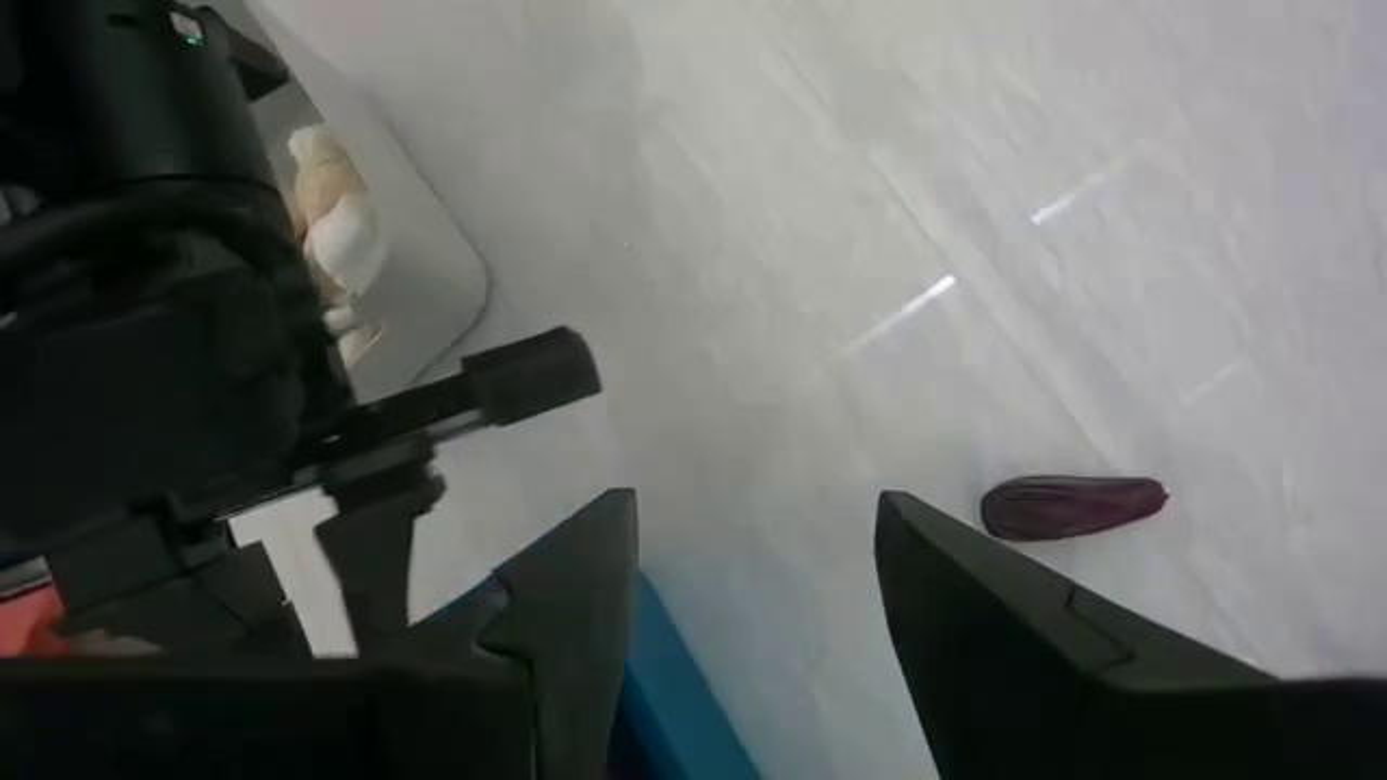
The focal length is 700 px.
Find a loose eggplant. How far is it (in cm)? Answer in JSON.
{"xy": [1073, 508], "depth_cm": 25.1}
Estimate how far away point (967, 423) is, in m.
0.277
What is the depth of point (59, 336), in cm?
11.6
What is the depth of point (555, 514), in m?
0.332
